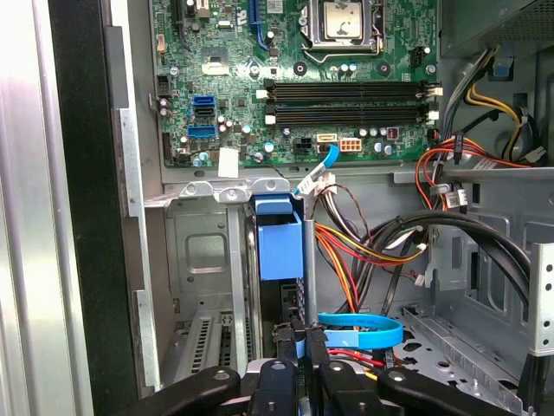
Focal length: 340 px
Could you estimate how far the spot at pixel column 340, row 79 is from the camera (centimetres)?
30 cm, roughly.
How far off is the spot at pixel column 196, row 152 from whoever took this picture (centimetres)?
That's 29 cm.
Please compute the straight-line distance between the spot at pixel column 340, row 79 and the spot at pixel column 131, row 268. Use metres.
Looks like 0.24 m.
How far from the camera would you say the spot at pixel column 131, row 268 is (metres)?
Its depth is about 0.14 m.
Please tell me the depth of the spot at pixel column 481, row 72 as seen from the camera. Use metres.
The depth is 0.29 m.
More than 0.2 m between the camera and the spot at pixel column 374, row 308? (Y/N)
Y.
